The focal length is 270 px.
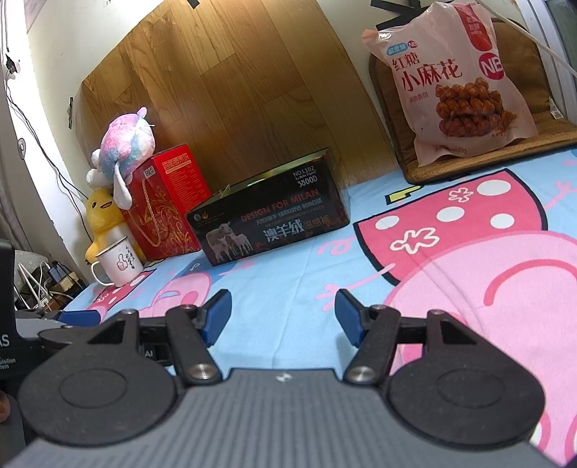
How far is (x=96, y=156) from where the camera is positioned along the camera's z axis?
1.744 feet

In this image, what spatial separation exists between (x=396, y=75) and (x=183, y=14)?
0.445 meters

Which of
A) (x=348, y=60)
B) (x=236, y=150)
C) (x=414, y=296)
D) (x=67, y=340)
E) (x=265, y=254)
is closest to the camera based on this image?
(x=67, y=340)

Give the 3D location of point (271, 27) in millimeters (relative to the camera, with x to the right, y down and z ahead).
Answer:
(-20, -362, 372)

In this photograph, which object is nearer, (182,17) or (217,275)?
(217,275)

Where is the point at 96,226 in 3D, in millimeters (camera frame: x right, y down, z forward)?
(-442, -13, 528)

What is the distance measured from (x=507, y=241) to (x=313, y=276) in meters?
0.171

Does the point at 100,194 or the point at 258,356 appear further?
the point at 100,194

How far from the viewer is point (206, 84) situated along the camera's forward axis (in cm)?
45.7

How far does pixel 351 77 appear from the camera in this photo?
386 mm

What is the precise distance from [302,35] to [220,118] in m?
0.226

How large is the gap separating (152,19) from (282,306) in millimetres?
649

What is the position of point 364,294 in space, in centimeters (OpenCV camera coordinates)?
(6.0, 4.6, 18.6)

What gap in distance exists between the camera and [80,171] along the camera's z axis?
2.234ft

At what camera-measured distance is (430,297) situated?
0.151 m

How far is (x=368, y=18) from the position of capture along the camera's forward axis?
0.339 metres

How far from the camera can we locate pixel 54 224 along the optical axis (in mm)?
635

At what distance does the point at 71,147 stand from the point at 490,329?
1.021 m

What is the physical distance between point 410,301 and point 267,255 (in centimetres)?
19.9

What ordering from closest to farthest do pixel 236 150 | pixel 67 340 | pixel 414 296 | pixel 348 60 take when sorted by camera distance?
pixel 67 340
pixel 414 296
pixel 348 60
pixel 236 150

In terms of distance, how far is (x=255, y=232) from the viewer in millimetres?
335

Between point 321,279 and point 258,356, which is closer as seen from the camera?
point 258,356

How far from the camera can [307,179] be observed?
11.51 inches
